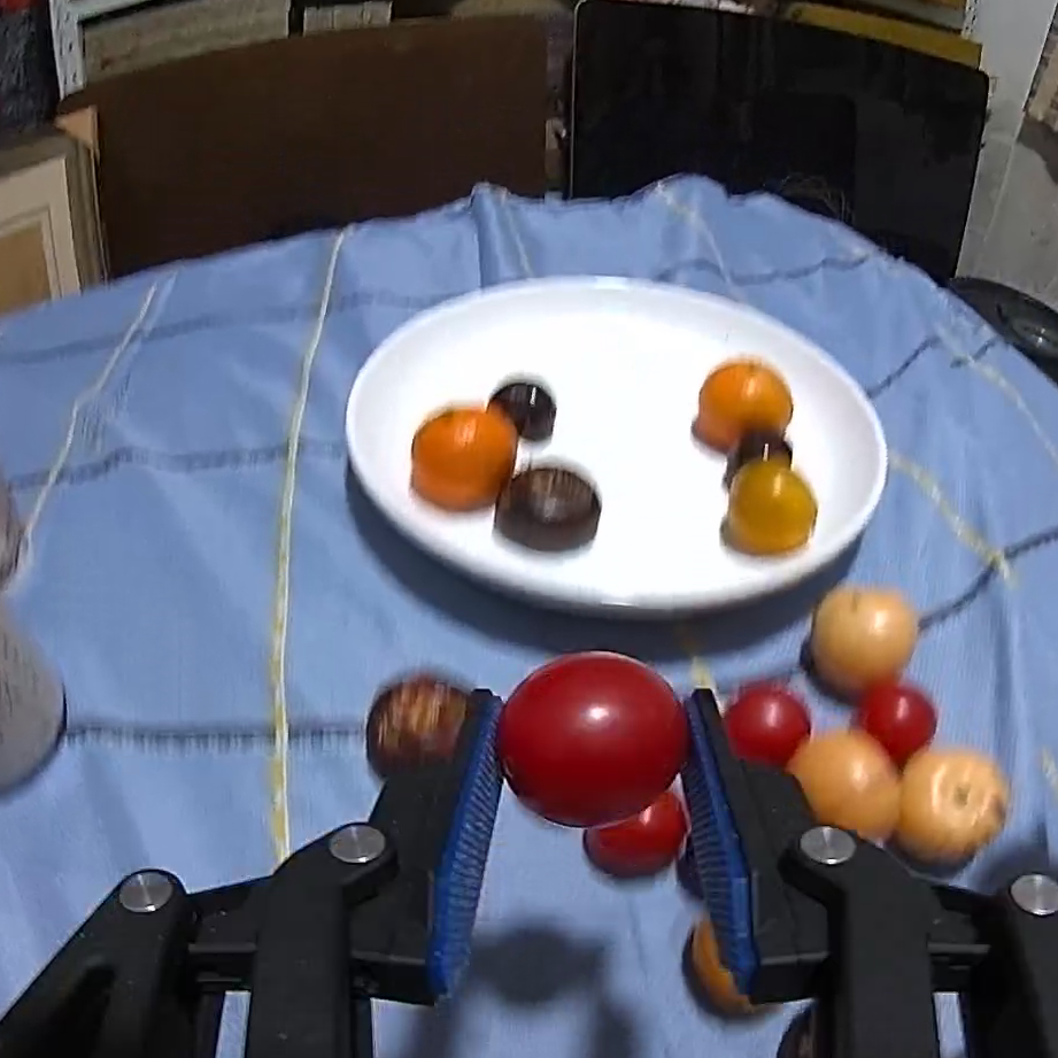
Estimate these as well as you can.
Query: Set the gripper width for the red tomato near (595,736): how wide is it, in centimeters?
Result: 3.0 centimeters
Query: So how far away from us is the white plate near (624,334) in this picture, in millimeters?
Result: 417 millimeters
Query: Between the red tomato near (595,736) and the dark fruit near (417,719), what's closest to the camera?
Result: The red tomato
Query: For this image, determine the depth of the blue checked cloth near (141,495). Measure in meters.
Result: 0.311 meters
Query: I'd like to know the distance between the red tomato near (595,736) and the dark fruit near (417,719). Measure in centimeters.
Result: 13.0 centimeters
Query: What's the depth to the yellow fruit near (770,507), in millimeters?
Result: 281 millimeters
